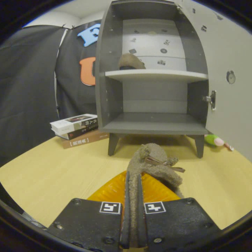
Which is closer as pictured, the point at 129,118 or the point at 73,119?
the point at 129,118

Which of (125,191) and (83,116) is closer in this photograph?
(125,191)

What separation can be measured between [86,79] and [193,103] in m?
0.745

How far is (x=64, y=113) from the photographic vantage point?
0.904 metres

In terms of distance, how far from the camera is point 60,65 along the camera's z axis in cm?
75.9

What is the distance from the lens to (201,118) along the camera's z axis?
0.360m

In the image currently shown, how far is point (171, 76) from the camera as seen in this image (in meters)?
0.341

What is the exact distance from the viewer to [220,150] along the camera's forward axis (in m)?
0.363

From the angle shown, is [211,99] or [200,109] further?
[200,109]

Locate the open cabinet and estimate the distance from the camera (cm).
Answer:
[154,70], 30.1 cm

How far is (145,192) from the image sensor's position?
90 millimetres

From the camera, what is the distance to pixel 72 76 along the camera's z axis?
77.6 centimetres

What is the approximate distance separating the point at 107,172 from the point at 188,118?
405 mm

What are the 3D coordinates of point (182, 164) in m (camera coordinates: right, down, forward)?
(0.192, 0.152, 0.332)

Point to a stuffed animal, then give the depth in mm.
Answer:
(149, 164), 148 mm

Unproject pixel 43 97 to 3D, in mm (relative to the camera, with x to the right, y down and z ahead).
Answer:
(-701, -274, 731)

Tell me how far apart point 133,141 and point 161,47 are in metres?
0.608

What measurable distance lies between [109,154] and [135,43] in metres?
0.667

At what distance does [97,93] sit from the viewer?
13.02 inches
